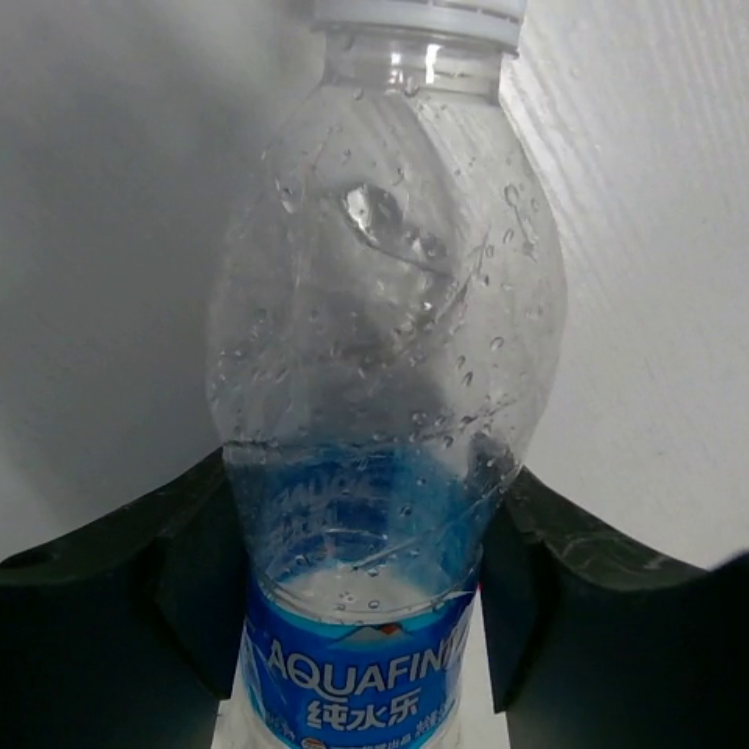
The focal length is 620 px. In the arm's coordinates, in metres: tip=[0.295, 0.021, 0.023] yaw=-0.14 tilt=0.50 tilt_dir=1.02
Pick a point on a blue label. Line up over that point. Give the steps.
Blue label: at (330, 685)
Where the gripper would land: (367, 449)
Offset right in the image ~ -0.017 m
Offset up in the image ~ -0.009 m
Image right, in the arm's axes = (cos(yaw), sin(yaw)) = (cos(-0.14), sin(-0.14)) = (0.990, -0.140)
Image up, in the arm's axes = (-sin(yaw), cos(yaw)) = (0.140, 0.990)
Move = offset right * image right + offset up * image up = -0.017 * (0.990, -0.140) + (-0.009) * (0.140, 0.990) = (-0.018, -0.007) m
Goal = tip + move = (0.295, 0.021) + (-0.018, -0.007) = (0.277, 0.014) m
Length of the move = sqrt((-0.018)**2 + (-0.007)**2) = 0.019 m
Lined up already (within 0.02 m)? 0.019 < 0.02, so yes
